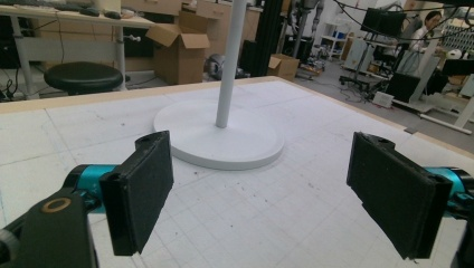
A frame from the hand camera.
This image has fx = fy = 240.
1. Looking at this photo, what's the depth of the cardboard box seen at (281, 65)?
Approximately 2694 millimetres
